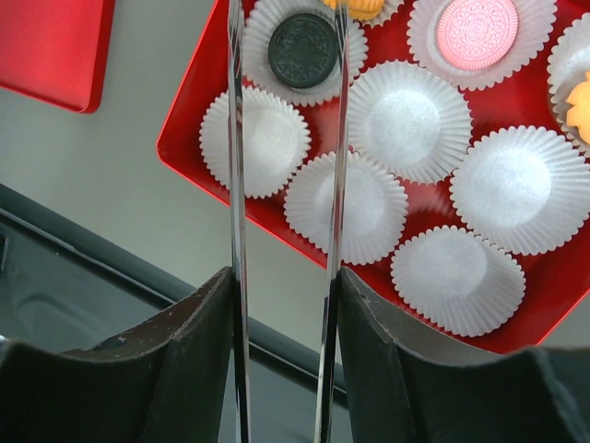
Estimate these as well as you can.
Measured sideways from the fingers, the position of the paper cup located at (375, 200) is 0.057 metres to the right.
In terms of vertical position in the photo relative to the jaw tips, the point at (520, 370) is further down.
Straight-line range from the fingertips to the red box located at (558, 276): 0.167 metres.
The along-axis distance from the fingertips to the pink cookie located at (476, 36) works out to 0.142 metres.
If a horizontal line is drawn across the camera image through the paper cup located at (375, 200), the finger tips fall below it.
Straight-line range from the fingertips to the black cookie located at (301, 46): 0.159 metres.
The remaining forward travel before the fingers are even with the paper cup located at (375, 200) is 0.083 metres.
